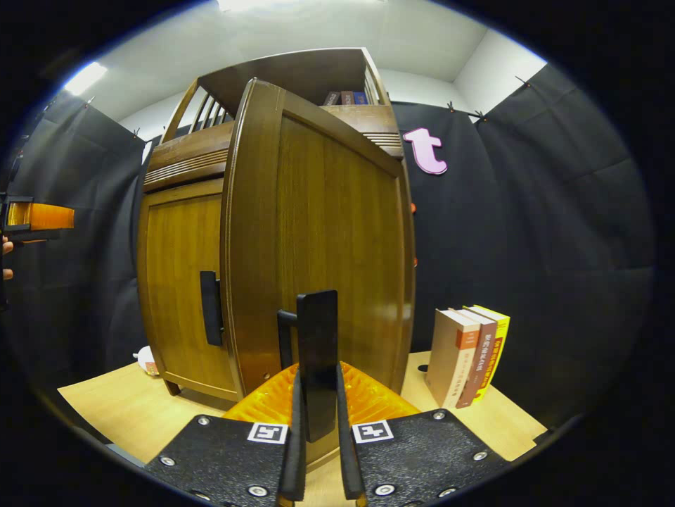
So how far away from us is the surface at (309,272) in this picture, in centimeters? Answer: 20 centimeters
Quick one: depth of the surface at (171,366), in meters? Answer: 0.38 meters
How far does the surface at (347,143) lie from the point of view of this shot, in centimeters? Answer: 25 centimeters
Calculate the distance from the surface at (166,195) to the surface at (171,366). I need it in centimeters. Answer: 48 centimeters
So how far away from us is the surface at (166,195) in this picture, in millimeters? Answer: 368 millimeters
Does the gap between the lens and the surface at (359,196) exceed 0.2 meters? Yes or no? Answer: yes
